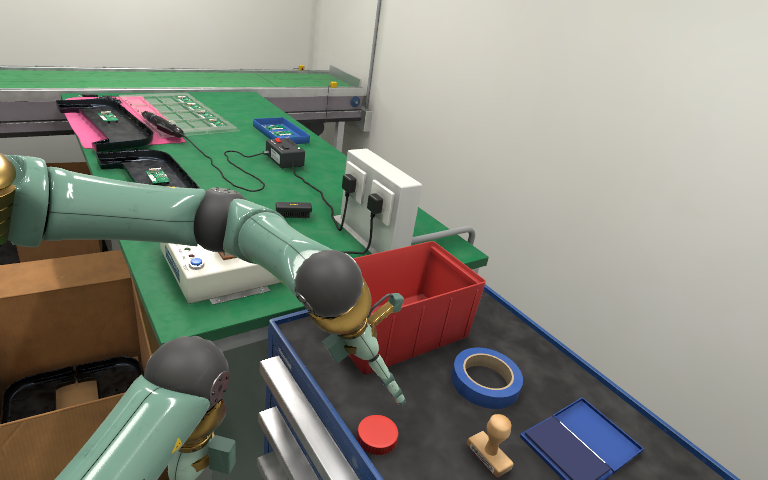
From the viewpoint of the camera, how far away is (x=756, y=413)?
148.9 centimetres

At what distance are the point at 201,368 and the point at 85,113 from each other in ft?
5.817

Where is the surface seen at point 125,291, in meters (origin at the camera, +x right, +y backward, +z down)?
(-0.853, -1.664, 0.170)

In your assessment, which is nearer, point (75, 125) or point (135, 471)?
point (135, 471)

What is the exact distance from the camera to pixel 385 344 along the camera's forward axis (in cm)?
79.1

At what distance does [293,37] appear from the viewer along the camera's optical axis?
3.204 m

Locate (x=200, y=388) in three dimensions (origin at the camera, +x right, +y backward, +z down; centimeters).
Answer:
(-14.6, -40.1, 11.8)

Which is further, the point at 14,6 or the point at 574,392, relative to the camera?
the point at 14,6

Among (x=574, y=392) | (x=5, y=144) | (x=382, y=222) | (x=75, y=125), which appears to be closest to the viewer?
(x=574, y=392)

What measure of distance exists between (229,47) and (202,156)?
1680mm

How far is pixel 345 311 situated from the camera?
49.5cm

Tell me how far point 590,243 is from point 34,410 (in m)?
1.922

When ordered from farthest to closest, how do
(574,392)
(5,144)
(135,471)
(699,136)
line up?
(5,144), (699,136), (574,392), (135,471)

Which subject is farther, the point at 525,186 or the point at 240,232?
the point at 525,186

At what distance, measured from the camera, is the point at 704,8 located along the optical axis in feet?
4.669

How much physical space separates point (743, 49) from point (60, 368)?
2279mm

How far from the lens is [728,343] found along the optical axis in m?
1.520

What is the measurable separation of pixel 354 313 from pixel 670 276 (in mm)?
1470

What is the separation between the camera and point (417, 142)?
258.2 cm

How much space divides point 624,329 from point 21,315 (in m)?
1.979

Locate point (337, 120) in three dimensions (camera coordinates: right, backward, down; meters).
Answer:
(-0.254, -2.754, -0.652)

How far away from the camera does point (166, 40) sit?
2812 millimetres

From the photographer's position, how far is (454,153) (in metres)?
2.369
